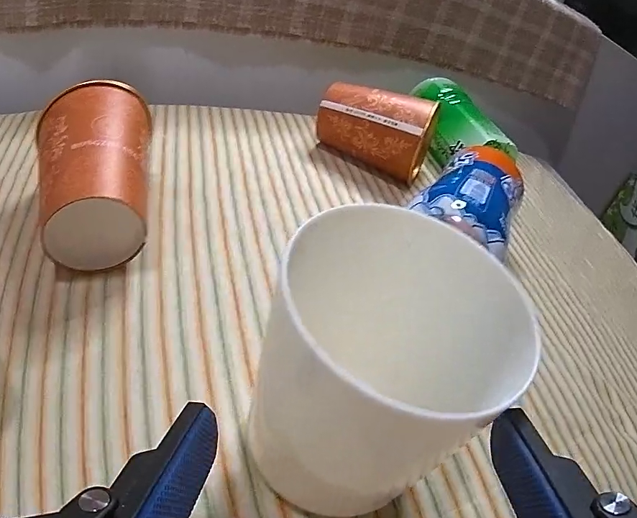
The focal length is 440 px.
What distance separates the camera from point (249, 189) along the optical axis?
28.8 cm

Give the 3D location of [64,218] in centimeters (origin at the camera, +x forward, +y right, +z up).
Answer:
(17.1, -11.1, 2.0)

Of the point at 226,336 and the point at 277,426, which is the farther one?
the point at 226,336

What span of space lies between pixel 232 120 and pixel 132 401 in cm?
25.7

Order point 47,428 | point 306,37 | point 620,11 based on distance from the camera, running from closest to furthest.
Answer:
1. point 47,428
2. point 306,37
3. point 620,11

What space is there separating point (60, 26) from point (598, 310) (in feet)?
1.680

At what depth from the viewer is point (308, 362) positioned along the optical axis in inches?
3.68

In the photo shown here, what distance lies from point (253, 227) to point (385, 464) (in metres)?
0.181

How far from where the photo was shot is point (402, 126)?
1.008 feet

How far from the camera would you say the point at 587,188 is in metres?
0.679

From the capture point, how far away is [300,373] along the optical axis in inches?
3.87

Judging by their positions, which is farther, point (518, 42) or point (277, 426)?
point (518, 42)

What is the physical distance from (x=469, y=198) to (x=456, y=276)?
98mm

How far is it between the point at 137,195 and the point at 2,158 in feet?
0.525

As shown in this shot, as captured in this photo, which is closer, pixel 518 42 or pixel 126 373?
pixel 126 373

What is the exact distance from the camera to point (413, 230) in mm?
140

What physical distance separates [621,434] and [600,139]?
0.554 m

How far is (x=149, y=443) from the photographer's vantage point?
0.152 meters

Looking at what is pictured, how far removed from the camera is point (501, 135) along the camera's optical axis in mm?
350

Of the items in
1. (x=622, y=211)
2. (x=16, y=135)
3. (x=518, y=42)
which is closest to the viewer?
(x=16, y=135)

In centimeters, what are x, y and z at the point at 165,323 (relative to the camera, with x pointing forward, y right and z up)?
(19.6, -7.1, -2.9)

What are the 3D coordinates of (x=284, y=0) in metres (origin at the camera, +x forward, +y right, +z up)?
(0.348, -0.034, 0.232)

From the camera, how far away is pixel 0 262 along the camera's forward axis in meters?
0.190
